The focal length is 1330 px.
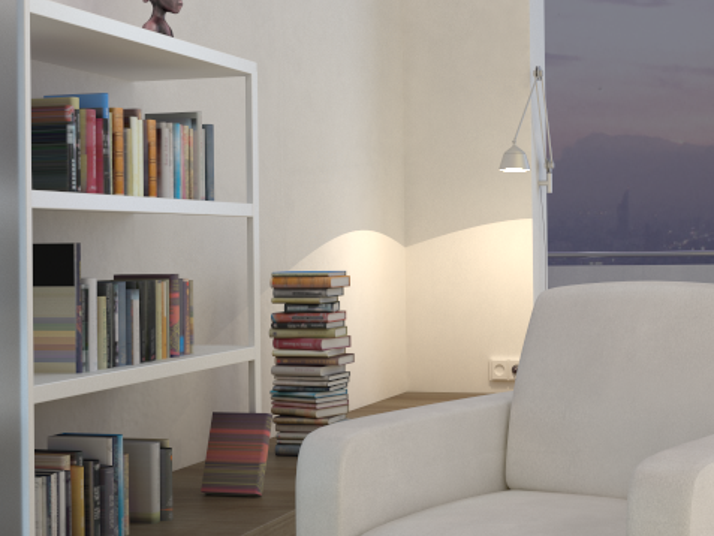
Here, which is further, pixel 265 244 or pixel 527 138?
pixel 527 138

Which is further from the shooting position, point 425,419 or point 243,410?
point 243,410

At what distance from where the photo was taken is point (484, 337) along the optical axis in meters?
7.05

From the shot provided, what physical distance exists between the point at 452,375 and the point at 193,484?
2.79 m

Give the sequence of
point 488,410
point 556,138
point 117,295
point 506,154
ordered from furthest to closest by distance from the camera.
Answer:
1. point 556,138
2. point 506,154
3. point 117,295
4. point 488,410

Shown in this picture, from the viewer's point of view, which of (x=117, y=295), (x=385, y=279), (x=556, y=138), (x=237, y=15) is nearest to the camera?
(x=117, y=295)

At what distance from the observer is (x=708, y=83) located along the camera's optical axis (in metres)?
14.7

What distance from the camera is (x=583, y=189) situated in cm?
1420

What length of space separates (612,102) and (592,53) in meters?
0.59

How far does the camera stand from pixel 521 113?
22.8 ft

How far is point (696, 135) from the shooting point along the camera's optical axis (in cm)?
1467

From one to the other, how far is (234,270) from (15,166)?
2.49 m

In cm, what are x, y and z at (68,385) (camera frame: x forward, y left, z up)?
(338, 71, -29)

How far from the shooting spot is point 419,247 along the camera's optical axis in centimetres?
717

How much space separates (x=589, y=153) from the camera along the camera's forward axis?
560 inches

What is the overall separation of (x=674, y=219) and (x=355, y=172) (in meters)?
8.82

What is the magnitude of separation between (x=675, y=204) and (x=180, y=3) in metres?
11.2

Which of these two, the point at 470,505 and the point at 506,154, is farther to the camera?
the point at 506,154

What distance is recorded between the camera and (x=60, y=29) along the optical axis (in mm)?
3476

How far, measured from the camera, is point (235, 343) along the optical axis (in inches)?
208

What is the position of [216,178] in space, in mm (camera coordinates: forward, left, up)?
(5133, 531, 340)

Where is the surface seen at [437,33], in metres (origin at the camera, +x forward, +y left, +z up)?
(7.11, -0.43, 1.26)

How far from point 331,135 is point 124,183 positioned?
2.53 m
